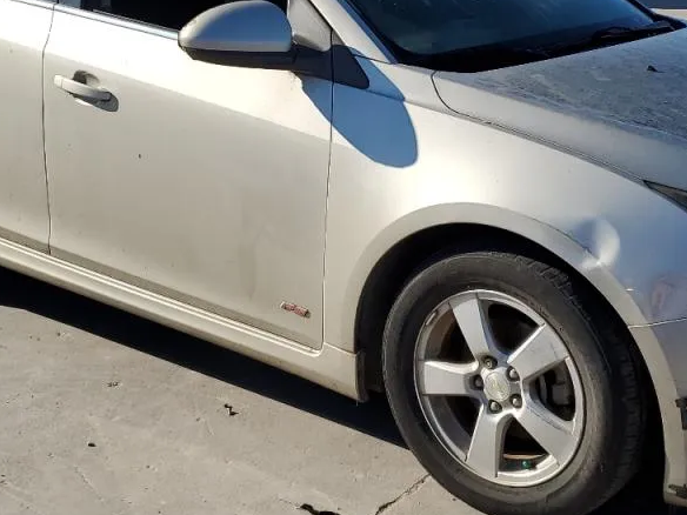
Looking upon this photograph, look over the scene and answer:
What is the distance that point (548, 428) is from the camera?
3135 millimetres

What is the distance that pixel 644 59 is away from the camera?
12.2 feet

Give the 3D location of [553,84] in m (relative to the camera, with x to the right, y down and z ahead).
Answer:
(0.56, -0.46, 3.35)

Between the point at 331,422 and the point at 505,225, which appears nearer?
the point at 505,225

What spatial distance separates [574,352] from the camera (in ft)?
9.87

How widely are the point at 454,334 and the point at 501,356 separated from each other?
0.19 metres

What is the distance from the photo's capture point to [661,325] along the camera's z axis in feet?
9.40

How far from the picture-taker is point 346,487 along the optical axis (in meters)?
3.52

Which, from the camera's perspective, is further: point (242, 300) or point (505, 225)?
point (242, 300)

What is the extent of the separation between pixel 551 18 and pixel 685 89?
69 centimetres

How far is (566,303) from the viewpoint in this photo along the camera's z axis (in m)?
2.98

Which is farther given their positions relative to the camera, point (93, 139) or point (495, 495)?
point (93, 139)

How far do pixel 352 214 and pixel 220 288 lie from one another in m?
0.57

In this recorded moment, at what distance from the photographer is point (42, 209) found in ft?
13.6

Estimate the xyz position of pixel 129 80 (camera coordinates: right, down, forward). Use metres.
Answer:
(-0.64, -0.53, 3.78)

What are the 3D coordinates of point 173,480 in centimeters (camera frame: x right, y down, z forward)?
(-46, 61, 355)

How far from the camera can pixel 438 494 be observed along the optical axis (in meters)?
3.49

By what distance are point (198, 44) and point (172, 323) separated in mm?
937

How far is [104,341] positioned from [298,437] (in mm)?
1000

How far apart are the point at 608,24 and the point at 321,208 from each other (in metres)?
1.33

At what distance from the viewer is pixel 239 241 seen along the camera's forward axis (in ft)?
11.8
